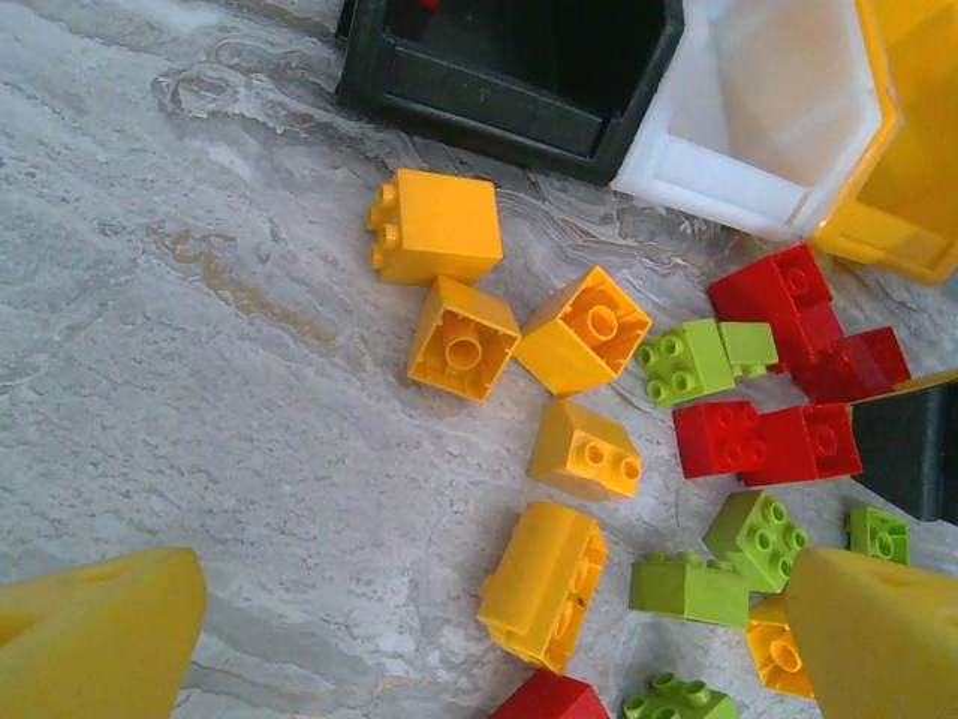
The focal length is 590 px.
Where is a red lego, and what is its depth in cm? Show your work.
Position in the image: (716, 433)
Opposite edges: (679, 444), (757, 431)
Apparent size = √((757 - 679)² + (444 - 431)²) = 79 px
Physical size ≈ 3.5 cm
Distance = focal length × physical size / apparent size = 590 × 3.5 / 79 = 26.1 cm
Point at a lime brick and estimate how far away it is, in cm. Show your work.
Position in the image: (683, 587)
Opposite edges: (632, 577), (748, 595)
Apparent size = √((748 - 632)² + (595 - 577)²) = 117 px
Physical size ≈ 4.3 cm
Distance = focal length × physical size / apparent size = 590 × 4.3 / 117 = 21.7 cm
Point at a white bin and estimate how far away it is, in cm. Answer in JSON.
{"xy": [764, 116], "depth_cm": 32.7}
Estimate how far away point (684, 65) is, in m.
0.233
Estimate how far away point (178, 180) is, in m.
0.205
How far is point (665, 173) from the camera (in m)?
0.259
